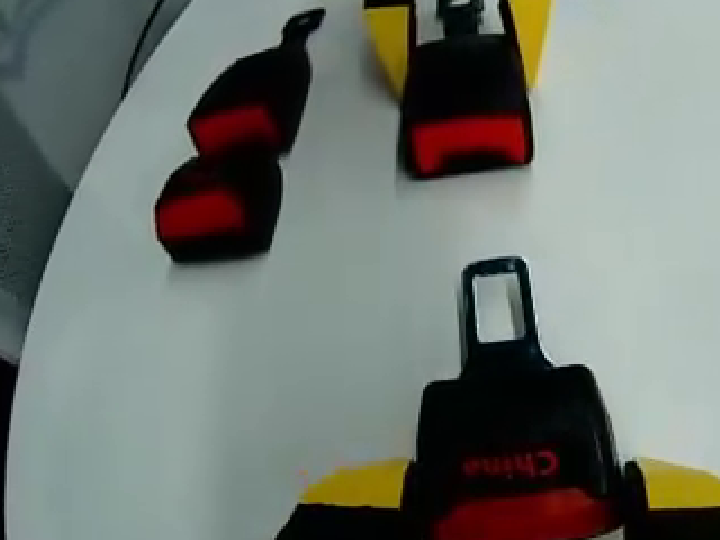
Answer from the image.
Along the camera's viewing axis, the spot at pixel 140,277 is 21.4 centimetres out.
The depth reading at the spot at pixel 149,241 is 22.6 centimetres.
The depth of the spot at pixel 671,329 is 12.5 centimetres.
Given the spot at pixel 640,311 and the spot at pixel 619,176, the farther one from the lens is the spot at pixel 619,176.
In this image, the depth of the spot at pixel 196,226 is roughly 18.7 centimetres.
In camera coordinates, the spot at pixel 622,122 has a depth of 17.7 centimetres.
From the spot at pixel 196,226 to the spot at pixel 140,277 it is 5.3 centimetres.
